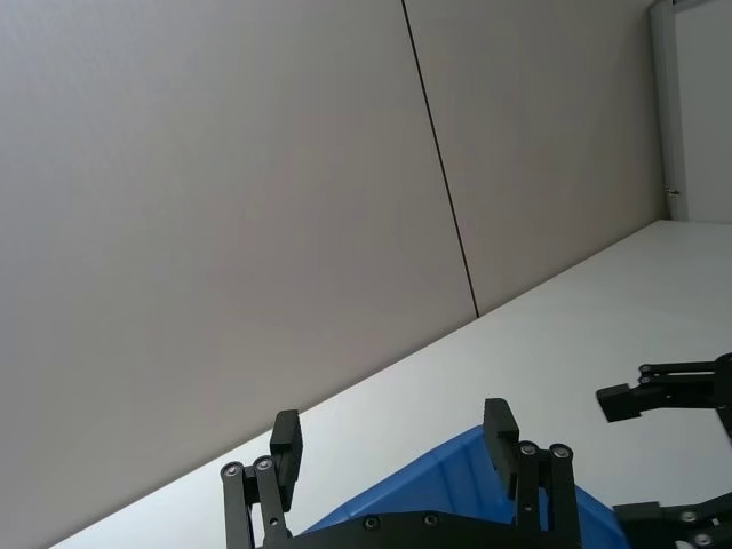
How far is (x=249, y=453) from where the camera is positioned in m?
0.50

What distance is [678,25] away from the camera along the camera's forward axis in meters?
0.67

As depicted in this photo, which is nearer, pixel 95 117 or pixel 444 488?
pixel 444 488

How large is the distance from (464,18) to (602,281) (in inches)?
16.01

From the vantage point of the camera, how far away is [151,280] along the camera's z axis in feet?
1.52

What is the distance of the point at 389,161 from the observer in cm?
55.8

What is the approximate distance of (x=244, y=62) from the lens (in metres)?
0.47

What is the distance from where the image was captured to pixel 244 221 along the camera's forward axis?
0.49 meters

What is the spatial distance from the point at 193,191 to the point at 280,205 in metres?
0.09

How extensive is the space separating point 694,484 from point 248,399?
0.43 metres

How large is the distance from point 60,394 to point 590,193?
0.75 m

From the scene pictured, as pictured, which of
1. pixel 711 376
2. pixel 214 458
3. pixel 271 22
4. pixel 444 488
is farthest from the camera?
pixel 214 458

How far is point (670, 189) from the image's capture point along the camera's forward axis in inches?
30.00

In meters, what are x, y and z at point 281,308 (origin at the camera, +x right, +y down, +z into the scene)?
(-0.100, 0.047, 0.527)

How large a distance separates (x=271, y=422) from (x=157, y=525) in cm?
15.4

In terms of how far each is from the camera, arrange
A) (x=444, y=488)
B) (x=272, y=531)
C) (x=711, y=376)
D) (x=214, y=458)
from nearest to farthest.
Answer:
(x=272, y=531) → (x=711, y=376) → (x=444, y=488) → (x=214, y=458)

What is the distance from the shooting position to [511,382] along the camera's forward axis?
49.2cm

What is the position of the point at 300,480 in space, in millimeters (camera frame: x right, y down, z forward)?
(-66, 209, 439)

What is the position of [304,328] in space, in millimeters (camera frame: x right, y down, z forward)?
(-76, 74, 544)

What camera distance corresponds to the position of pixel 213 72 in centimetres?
45.8

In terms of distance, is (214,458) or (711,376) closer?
(711,376)

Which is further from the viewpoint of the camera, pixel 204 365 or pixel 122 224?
pixel 204 365

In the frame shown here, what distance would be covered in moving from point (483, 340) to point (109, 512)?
47.0cm
